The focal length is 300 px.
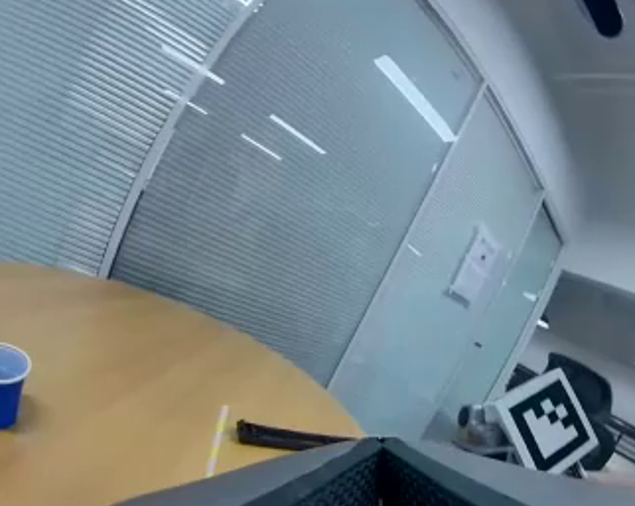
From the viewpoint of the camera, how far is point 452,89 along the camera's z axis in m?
1.376

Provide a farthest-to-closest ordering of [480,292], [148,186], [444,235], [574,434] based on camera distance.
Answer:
[480,292], [444,235], [148,186], [574,434]

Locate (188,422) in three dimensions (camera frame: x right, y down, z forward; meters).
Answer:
(-0.218, 0.265, 0.430)

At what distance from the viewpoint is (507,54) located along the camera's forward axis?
1500mm

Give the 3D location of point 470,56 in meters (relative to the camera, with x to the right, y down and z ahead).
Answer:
(0.764, -1.092, 1.336)

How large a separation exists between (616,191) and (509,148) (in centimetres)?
196.7

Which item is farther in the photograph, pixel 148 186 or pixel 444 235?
pixel 444 235

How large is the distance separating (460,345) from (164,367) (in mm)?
1960

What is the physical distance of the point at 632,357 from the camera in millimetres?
3096

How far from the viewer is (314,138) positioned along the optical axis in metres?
1.166

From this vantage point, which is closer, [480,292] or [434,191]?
[434,191]

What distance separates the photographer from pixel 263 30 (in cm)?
98.9

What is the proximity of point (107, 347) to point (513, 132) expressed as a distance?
7.308 feet

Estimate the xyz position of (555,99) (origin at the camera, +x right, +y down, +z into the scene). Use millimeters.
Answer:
(1812, -1309, 1806)

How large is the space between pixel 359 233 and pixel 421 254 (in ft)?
1.368

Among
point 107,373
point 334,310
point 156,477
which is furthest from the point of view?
point 334,310

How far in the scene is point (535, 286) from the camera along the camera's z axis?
2.278 m

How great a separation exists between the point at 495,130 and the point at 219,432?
199.6 cm

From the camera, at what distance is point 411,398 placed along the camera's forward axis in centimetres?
180.3

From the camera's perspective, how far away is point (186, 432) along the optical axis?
404 mm

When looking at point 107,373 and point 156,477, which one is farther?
point 107,373

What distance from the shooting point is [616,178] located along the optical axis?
215.3 centimetres

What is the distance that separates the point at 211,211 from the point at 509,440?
42.97 inches
